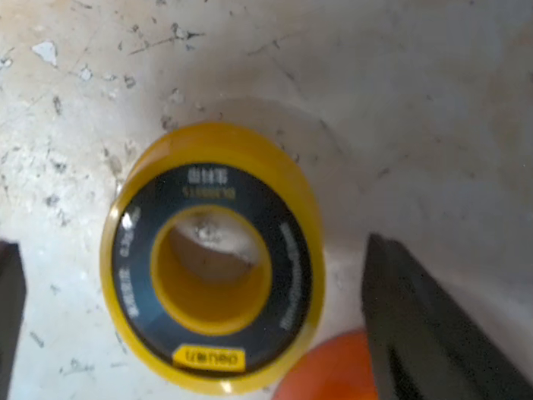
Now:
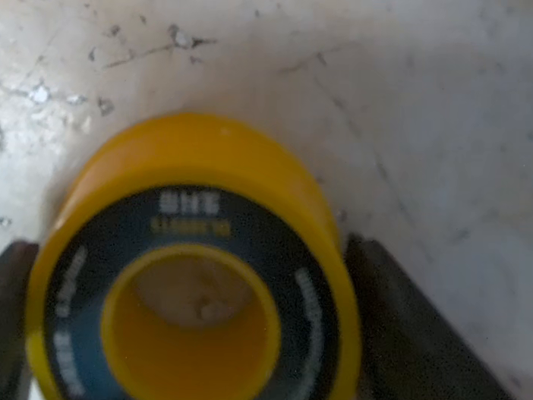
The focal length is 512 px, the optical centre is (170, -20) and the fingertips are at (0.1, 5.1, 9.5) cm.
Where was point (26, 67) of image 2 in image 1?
[76, 55]
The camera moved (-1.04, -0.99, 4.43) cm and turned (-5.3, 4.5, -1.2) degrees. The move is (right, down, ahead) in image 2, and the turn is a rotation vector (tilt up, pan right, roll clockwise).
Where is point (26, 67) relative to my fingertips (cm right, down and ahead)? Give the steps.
Match in image 1: (76, 55)
Lens distortion: small
Without the rotation = (76, 55) rotated by (5.3, -4.5, 1.2) degrees = (34, 6)
Disparity in y = 6 − 67 = -61 px
Pixels from centre = 6 − (-20) = 26 px
Depth = (focal length × move down − pixels from centre × move ahead) ÷ disparity = (512 × (-0.99) − 26 × 4.43) ÷ (-61) = (-506.88 − 115.18) ÷ (-61) = -622.06 ÷ (-61) = 10.2 cm
Right of the camera = (x − centre x) × depth ÷ focal length = (26 − 170) × 10.2 ÷ 512 = -2.9 cm
Down from the camera = (y − centre y) × depth ÷ focal length = (67 − (-20)) × 10.2 ÷ 512 = 1.7 cm
Offset = (right, down, depth) − fingertips = (-2.9, 1.7, 10.2) − (0.1, 5.1, 9.5) = (-3.0, -3.4, 0.7) cm
Is that point where the fingertips would close? no
